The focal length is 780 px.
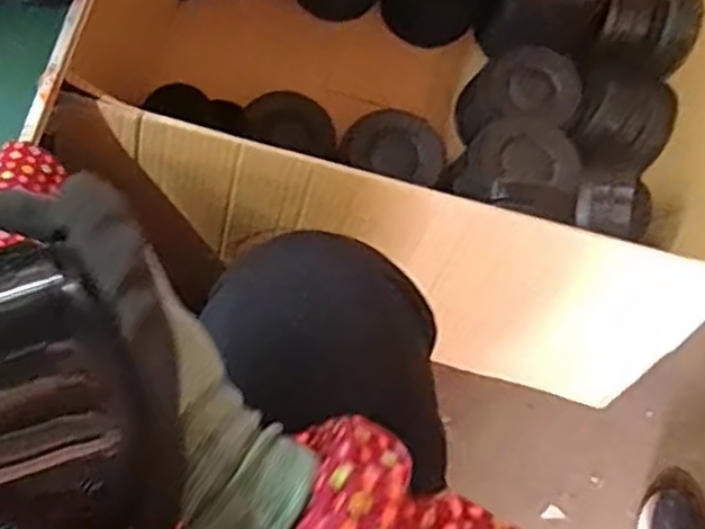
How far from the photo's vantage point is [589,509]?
1.352 meters

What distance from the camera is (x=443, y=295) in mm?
735

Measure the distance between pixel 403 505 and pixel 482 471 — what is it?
3.690ft

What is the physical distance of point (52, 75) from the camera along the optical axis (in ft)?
1.897

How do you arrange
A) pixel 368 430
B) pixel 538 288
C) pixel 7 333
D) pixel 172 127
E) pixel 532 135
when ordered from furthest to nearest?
pixel 532 135, pixel 538 288, pixel 172 127, pixel 368 430, pixel 7 333

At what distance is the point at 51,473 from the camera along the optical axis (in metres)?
0.270

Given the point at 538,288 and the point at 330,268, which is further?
the point at 538,288

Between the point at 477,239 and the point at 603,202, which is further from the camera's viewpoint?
the point at 603,202

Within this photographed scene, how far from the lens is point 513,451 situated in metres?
1.359

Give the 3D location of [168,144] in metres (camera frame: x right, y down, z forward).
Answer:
(-0.154, -0.099, 0.628)

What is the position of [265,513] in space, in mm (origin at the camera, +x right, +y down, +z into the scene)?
(-33, 92, 283)

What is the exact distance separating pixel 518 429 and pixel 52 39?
103.0 cm

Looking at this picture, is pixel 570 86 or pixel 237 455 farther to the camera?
pixel 570 86

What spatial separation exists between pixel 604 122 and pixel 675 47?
4.79 inches

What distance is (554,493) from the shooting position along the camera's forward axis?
134.8 cm

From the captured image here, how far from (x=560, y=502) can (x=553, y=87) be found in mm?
707

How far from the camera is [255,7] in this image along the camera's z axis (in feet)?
3.443

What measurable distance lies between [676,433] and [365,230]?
1003 mm

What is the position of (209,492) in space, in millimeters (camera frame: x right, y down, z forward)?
(-53, 84, 280)

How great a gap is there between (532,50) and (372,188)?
0.431m

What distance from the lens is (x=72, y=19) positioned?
23.21 inches

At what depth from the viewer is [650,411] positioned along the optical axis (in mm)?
1413

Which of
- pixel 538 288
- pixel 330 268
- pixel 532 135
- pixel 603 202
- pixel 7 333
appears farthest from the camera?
pixel 532 135
